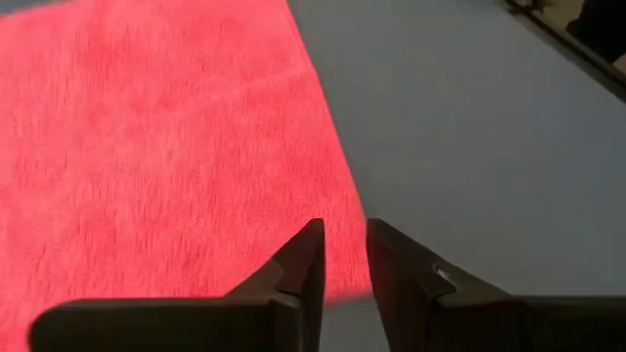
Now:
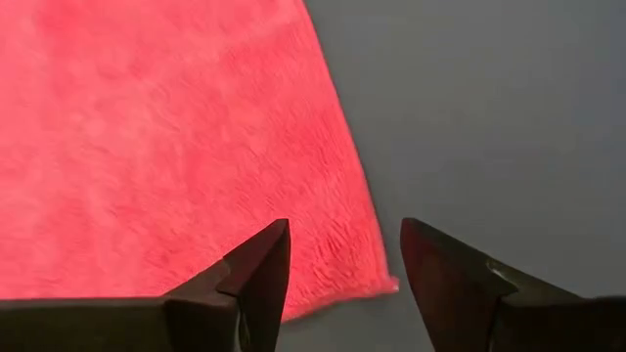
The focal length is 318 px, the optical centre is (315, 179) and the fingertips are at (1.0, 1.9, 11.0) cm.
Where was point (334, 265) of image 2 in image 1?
[331, 272]
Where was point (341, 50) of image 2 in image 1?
[341, 99]
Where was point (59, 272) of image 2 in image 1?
[85, 273]
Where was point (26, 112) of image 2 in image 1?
[64, 134]
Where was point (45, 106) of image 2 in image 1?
[79, 131]
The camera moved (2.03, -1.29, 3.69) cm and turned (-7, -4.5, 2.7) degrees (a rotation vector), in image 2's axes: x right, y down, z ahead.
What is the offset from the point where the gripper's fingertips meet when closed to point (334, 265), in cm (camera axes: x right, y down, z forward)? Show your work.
Same point in image 1: (331, 272)
Lens distortion: small
Without the rotation = (331, 272) rotated by (7, 4.5, -2.7) degrees = (359, 230)
Shift in y = 230 − 265 = -35 px
Pixels from centre = 230 − 179 = 51 px
Depth = (focal length × move down − pixels from centre × move ahead) / shift = (318 × (-1.29) − 51 × 3.69) / (-35) = (-410.22 − 188.19) / (-35) = -598.41 / (-35) = 17.1 cm
Right of the camera = (x − centre x) × depth / focal length = (334 − 315) × 17.1 / 318 = 1.0 cm
Down from the camera = (y − centre y) × depth / focal length = (265 − 179) × 17.1 / 318 = 4.6 cm
From the fingertips = (right, down, depth) − fingertips = (1.0, 4.6, 17.1) − (1.0, 1.9, 11.0) = (0.0, 2.7, 6.1) cm
Is that point where the fingertips would close? no
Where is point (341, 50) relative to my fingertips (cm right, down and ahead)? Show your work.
Same point in image 1: (341, 99)
Lens distortion: small
Without the rotation = (341, 99) rotated by (7, 4.5, -2.7) degrees = (363, 53)
Shift in x = 363 − 341 = 22 px
Pixels from centre = 363 − 315 = 48 px
Depth = (focal length × move right − pixels from centre × move ahead) / shift = (318 × 2.03 − 48 × 3.69) / 22 = (645.54 − 177.12) / 22 = 468.42 / 22 = 21.3 cm
Right of the camera = (x − centre x) × depth / focal length = (341 − 315) × 21.3 / 318 = 1.7 cm
Down from the camera = (y − centre y) × depth / focal length = (50 − 179) × 21.3 / 318 = -8.6 cm
From the fingertips = (right, down, depth) − fingertips = (1.7, -8.6, 21.3) − (1.0, 1.9, 11.0) = (0.7, -10.5, 10.3) cm
Is that point where the fingertips would close? no
